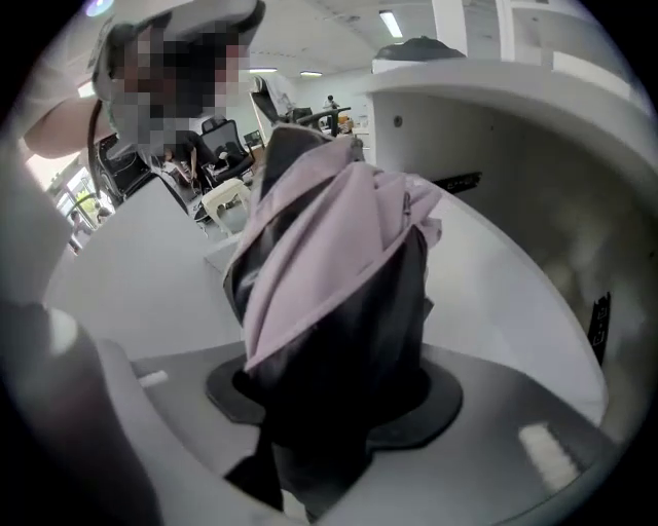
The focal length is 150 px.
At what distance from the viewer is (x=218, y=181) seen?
4.584 ft
